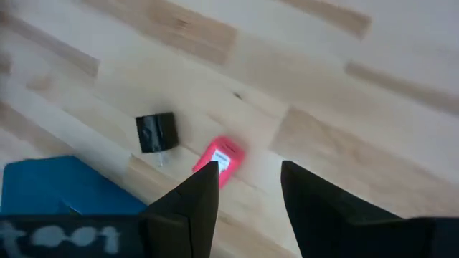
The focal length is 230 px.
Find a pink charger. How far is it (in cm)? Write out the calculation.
Position in the image: (224, 151)
Opposite edges: (205, 151), (234, 171)
Apparent size = sqrt((234 - 205)^2 + (171 - 151)^2) = 35 px
Physical size: about 3.2 cm
Depth = focal length * physical size / apparent size = 230 * 3.2 / 35 = 21.0 cm
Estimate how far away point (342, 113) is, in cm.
19.7
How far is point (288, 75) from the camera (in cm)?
20.7
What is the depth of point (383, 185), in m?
0.195
